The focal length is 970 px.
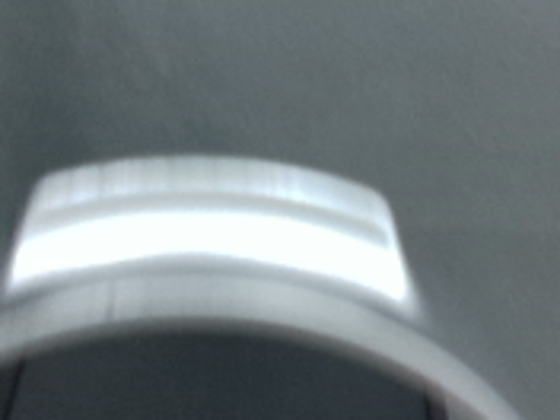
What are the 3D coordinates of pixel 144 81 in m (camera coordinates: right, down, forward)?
(-0.057, -0.055, 0.415)

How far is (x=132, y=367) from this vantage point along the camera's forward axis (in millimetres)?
271

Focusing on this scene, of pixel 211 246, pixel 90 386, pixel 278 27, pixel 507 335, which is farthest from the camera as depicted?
pixel 507 335

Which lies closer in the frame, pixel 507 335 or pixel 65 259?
pixel 65 259

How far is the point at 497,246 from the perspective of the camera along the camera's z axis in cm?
49.0

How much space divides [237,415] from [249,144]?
0.645ft

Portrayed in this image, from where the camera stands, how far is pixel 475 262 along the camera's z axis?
495mm

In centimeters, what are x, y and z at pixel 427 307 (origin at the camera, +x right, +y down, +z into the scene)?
(7.7, 5.1, 50.7)

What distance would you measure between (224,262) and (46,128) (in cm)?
32.3

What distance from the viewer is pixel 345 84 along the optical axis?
433 mm

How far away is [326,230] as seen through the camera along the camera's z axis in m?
0.132

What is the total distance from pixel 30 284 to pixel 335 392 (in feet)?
0.493

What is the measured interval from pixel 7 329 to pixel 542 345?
0.435 meters

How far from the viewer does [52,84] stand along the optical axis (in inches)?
16.63

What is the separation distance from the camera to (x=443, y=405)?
265 millimetres

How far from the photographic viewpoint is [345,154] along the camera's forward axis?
1.485 feet

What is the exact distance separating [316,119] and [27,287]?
317 mm

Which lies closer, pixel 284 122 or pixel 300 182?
pixel 300 182

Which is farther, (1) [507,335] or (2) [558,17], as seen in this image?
(1) [507,335]

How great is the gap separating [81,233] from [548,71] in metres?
0.351

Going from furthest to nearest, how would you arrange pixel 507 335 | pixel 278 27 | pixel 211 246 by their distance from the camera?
pixel 507 335 → pixel 278 27 → pixel 211 246

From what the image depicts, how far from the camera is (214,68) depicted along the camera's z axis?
414 millimetres

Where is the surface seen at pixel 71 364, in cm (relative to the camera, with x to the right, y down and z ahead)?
(-5.6, 4.1, 27.1)
